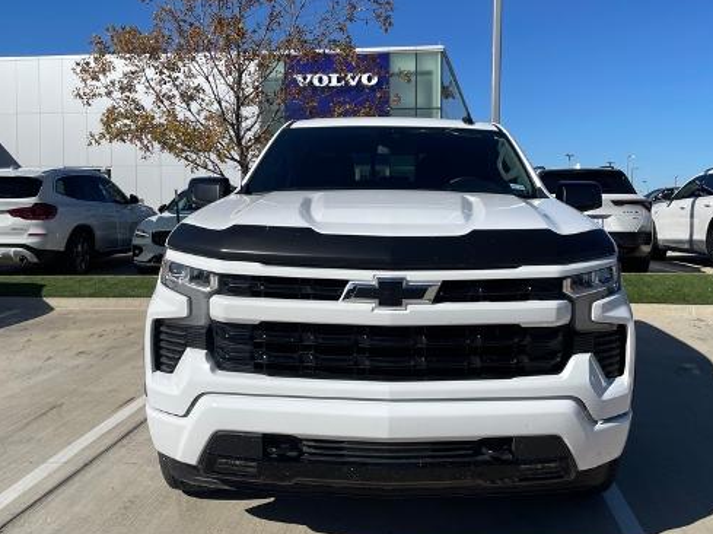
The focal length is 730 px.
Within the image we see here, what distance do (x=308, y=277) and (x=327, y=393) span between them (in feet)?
1.40

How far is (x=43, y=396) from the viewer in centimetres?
540

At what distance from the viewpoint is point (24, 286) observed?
32.2 ft

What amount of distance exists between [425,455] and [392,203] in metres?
1.22

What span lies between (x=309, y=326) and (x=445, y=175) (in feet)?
6.25

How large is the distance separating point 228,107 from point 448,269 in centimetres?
1259

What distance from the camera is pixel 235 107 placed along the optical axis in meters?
13.9

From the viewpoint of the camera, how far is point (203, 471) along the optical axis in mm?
2864

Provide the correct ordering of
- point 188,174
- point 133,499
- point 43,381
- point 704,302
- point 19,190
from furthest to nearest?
point 188,174
point 19,190
point 704,302
point 43,381
point 133,499

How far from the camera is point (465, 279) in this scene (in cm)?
268

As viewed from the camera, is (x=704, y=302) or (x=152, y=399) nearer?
(x=152, y=399)

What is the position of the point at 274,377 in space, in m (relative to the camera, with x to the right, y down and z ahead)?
(-0.30, 0.41, 2.76)

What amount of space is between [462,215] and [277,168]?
165 cm

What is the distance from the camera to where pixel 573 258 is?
2.76 m

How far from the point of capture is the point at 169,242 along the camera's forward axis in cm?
313

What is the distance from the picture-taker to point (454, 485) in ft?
8.89

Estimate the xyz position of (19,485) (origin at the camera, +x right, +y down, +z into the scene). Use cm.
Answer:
(-170, 110, 382)

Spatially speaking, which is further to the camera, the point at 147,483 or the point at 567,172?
the point at 567,172

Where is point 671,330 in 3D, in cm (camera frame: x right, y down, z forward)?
(331, 67, 752)

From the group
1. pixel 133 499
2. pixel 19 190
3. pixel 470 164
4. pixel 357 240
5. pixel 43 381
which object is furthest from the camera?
pixel 19 190

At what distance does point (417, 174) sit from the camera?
435 cm

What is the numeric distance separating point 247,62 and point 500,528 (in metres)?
11.4

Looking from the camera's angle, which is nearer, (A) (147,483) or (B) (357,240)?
(B) (357,240)
